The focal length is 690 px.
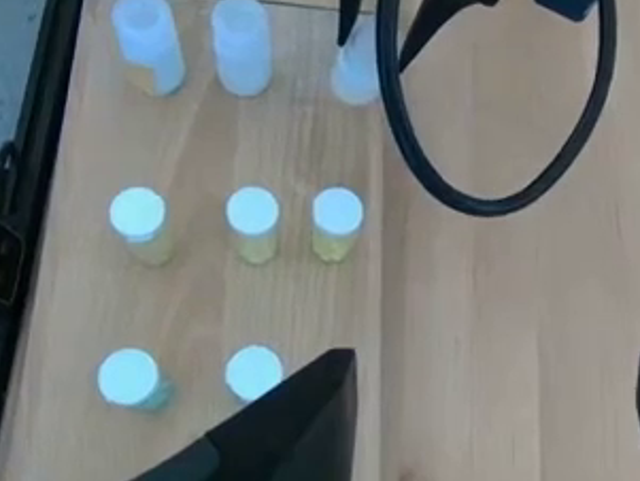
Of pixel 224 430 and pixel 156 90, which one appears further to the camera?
pixel 156 90

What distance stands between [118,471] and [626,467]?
319 millimetres

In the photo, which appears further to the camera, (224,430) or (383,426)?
(383,426)

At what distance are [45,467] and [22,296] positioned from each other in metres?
0.111

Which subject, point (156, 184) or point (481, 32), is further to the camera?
point (481, 32)

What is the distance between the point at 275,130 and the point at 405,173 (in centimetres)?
10.2

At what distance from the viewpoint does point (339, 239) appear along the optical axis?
0.379 m

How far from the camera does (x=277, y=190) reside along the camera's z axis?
0.441 metres

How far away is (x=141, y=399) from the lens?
1.094 feet

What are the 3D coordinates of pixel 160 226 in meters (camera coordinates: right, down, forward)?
(-0.079, -0.006, 0.367)

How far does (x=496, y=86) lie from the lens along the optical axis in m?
0.528

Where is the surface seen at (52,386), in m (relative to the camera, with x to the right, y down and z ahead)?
(-0.143, 0.080, 0.394)

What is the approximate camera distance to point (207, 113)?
455 mm

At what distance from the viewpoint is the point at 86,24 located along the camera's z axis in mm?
469

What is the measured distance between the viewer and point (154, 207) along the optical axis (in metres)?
0.366

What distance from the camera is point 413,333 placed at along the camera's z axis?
1.506 ft

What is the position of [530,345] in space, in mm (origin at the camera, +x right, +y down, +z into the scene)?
(146, 73, 460)

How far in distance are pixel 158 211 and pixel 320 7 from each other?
0.683ft

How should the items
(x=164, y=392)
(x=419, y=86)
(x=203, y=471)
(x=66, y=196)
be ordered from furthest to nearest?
(x=419, y=86), (x=66, y=196), (x=164, y=392), (x=203, y=471)

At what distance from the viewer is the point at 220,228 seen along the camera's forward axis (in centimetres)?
43.0

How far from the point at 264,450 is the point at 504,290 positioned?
422 mm

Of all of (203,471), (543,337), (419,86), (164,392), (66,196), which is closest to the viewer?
(203,471)

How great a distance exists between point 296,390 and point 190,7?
1.434ft
